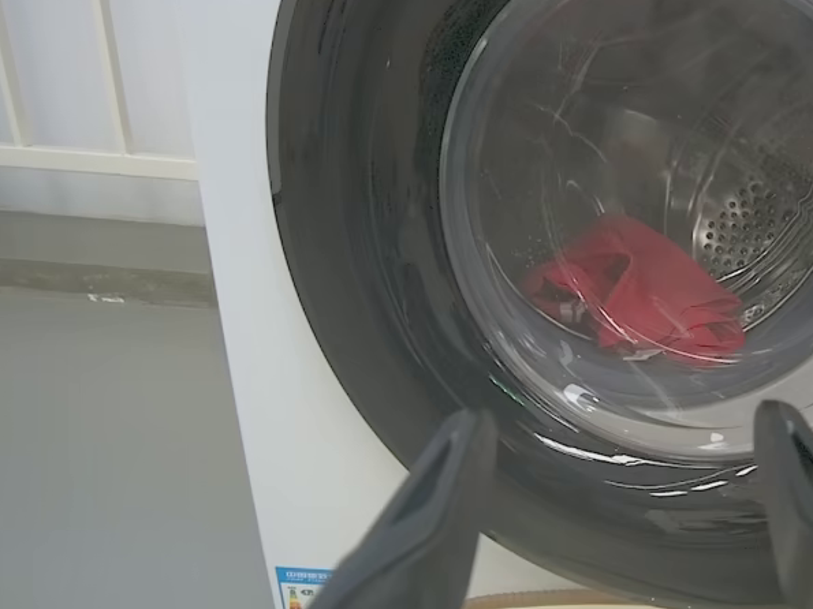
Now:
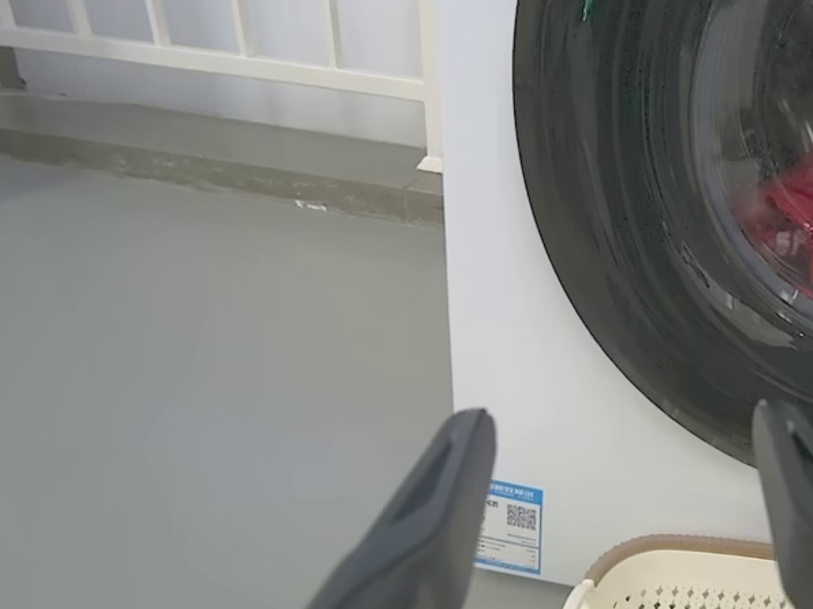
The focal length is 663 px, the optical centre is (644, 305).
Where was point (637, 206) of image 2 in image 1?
[415, 293]
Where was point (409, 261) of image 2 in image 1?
[221, 350]
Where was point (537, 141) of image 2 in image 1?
[307, 242]
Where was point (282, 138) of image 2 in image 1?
[70, 229]
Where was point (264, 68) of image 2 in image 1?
[44, 158]
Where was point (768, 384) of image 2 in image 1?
[558, 441]
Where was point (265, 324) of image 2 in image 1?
[56, 435]
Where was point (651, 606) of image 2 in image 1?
out of view
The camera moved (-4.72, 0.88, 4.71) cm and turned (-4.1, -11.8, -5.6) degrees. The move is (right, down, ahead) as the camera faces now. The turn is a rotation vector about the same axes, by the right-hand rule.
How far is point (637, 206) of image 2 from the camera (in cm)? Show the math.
Match in image 1: (415, 293)
Lens distortion: small
Without the rotation = (415, 293) rotated by (4.1, 11.8, 5.6) degrees = (563, 232)
Shift in x = 563 - 637 = -74 px
Pixels from centre = 563 - 644 = -81 px
Depth = (focal length · move right - pixels from centre · move ahead) / shift = (663 · (-4.72) - (-81) · 4.71) / (-74) = (-3129.36 - (-381.51)) / (-74) = -2747.85 / (-74) = 37.1 cm
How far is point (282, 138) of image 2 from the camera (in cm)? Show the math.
Match in image 1: (70, 229)
Lens distortion: too large to triangulate
Estimated depth ≈ 114.6 cm
